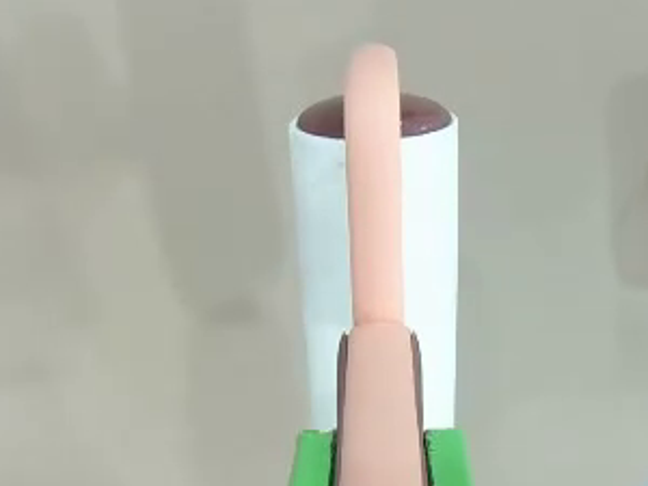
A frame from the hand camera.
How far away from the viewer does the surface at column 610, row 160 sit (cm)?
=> Roughly 43.0 centimeters.
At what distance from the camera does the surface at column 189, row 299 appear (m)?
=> Roughly 0.307 meters from the viewpoint.
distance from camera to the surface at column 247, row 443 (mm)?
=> Roughly 325 millimeters.
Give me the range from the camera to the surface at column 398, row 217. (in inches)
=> 6.4 inches.
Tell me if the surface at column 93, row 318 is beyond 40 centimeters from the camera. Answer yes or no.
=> no
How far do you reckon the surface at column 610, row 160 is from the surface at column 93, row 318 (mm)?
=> The distance is about 299 millimeters.
